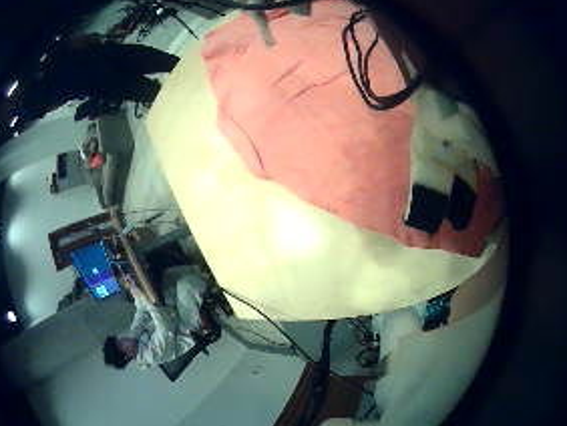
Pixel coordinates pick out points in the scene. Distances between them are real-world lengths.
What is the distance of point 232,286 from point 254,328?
1.55 m

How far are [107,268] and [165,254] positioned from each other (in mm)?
705

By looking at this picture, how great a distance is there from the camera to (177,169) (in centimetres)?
33.8

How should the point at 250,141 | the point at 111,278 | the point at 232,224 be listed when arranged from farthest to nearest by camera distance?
the point at 111,278 > the point at 232,224 > the point at 250,141

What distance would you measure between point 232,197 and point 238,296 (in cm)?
26.6

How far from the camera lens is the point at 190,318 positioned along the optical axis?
79.4cm

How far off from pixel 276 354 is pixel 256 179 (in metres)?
1.97

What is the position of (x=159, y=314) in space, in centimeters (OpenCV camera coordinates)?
(-78.6, 66.1, 61.2)

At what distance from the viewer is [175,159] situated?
0.34 m

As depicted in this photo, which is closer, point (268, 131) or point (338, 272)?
point (268, 131)

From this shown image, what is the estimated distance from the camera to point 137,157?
1.66m

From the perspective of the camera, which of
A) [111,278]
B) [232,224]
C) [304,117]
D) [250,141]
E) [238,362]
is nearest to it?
[304,117]

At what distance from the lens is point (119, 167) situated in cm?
172.5

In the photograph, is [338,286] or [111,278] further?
[111,278]

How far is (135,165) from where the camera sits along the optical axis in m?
1.73

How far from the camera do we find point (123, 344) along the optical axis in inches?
14.08

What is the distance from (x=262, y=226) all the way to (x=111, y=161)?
121.18 inches

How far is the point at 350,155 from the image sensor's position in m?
0.19

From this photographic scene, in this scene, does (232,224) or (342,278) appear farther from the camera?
(232,224)

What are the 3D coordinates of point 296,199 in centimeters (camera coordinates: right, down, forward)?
(2.2, -2.2, 25.5)

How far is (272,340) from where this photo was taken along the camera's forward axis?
1349 mm

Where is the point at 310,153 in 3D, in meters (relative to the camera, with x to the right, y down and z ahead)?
(0.039, -0.080, 0.206)

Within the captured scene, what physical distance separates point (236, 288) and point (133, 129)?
3.12m
